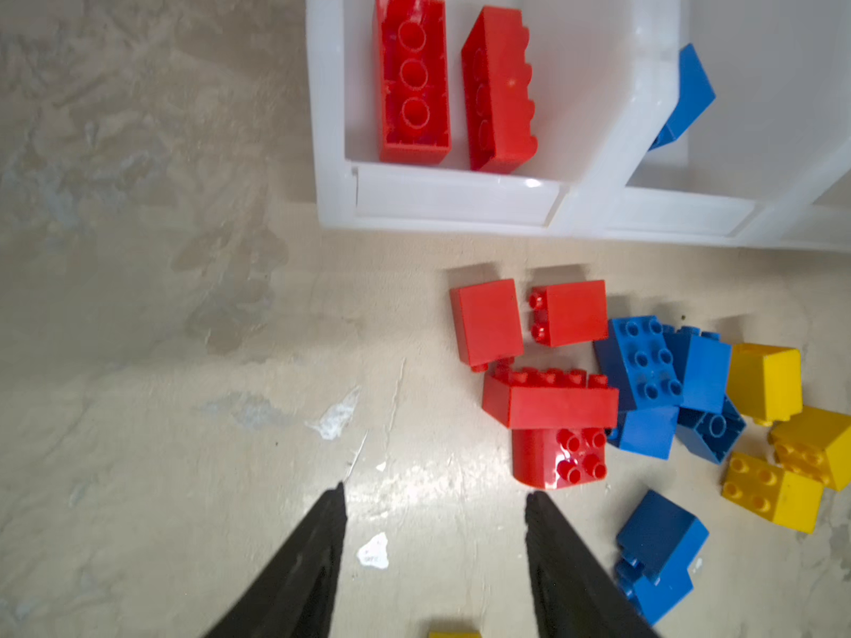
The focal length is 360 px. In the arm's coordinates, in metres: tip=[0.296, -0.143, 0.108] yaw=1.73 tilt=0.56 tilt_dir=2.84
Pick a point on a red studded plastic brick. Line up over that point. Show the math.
Red studded plastic brick: pixel (495, 69)
Where the gripper would land: (386, 419)
Gap right in the image ≈ 0.045 m
Gap up in the image ≈ 0.154 m
Image right, in the arm's axes = (cos(yaw), sin(yaw)) = (cos(1.73), sin(1.73)) = (-0.159, 0.987)
Image up, in the arm's axes = (-sin(yaw), cos(yaw)) = (-0.987, -0.159)
Move = gap right * image right + gap up * image up = 0.045 * (-0.159, 0.987) + 0.154 * (-0.987, -0.159) = (-0.159, 0.020) m
Goal = tip + move = (0.296, -0.143) + (-0.159, 0.020) = (0.137, -0.123) m
Distance to move = sqrt((-0.159)^2 + 0.020^2) = 0.160 m
Already lined up (within 0.02 m)? 0.160 >= 0.02, so no
